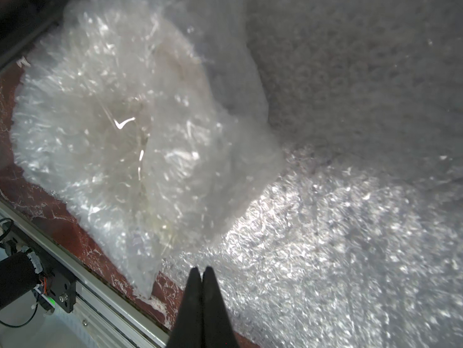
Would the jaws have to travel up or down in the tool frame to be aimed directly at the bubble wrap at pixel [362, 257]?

down

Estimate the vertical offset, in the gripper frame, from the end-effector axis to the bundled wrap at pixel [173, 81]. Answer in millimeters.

up 78 mm

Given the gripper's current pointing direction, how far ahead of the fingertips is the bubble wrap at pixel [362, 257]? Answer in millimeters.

37 mm

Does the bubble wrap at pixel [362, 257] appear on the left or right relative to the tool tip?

right

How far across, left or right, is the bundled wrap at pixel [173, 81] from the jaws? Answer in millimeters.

left 10 mm

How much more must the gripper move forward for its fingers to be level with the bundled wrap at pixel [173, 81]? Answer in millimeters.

10 mm

